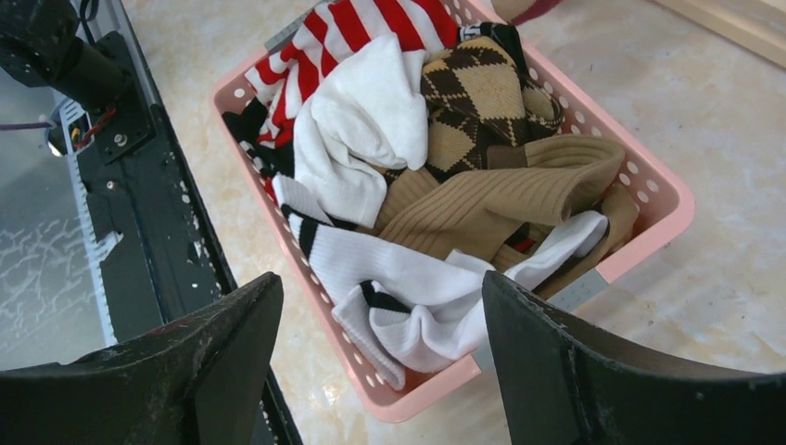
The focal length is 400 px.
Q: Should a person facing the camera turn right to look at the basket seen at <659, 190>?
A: no
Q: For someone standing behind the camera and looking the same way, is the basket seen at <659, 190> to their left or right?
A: right
